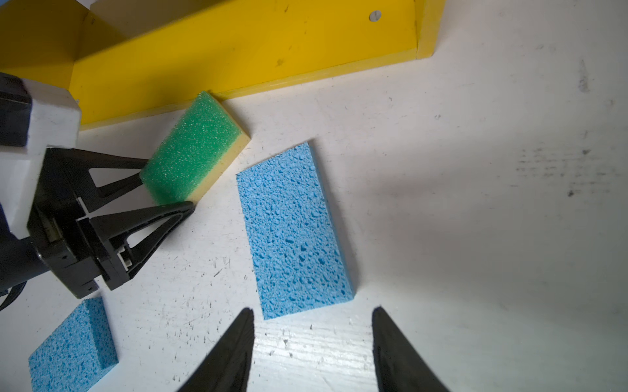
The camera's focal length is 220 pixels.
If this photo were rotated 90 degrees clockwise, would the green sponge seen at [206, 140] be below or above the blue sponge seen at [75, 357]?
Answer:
below
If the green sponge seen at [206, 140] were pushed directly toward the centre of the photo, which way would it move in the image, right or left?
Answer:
right
